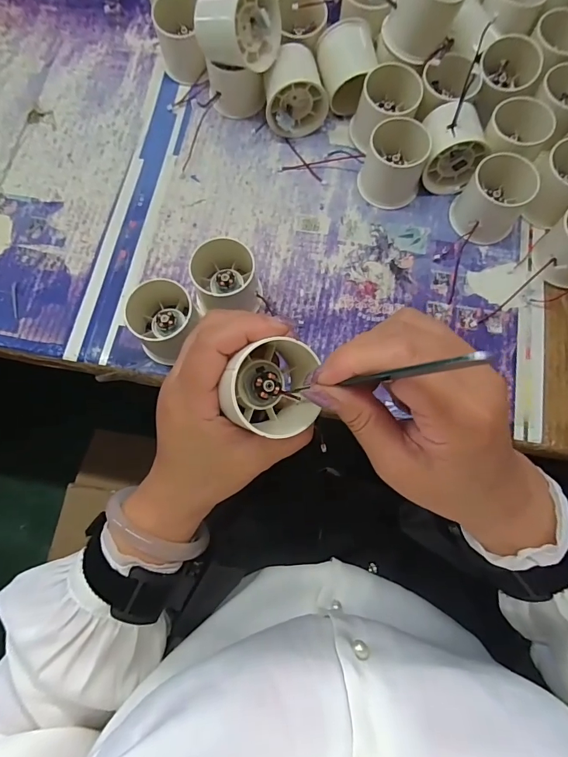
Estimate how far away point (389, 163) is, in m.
0.34
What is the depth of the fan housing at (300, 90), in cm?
38.1
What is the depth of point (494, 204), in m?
0.34
